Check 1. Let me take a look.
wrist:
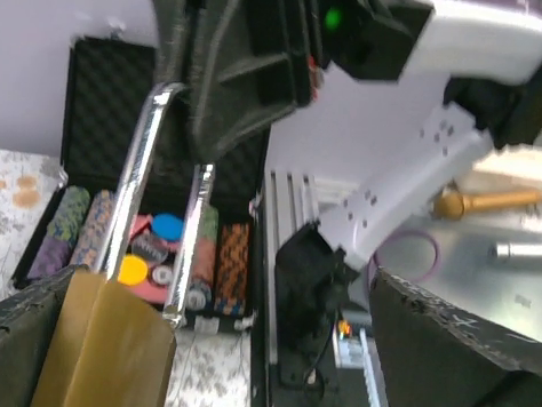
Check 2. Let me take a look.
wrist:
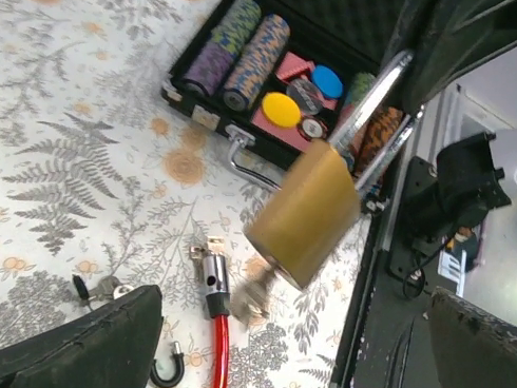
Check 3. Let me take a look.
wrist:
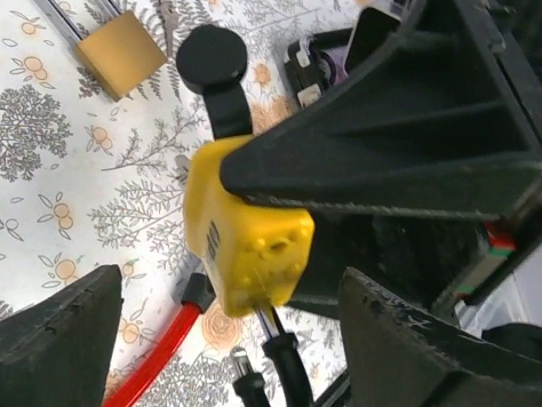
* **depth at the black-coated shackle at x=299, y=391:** 13.4 centimeters
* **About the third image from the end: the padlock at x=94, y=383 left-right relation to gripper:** left
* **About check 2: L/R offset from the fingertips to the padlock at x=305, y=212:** right 0.5 centimeters
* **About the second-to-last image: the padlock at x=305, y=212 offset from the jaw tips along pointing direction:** 3.1 centimeters
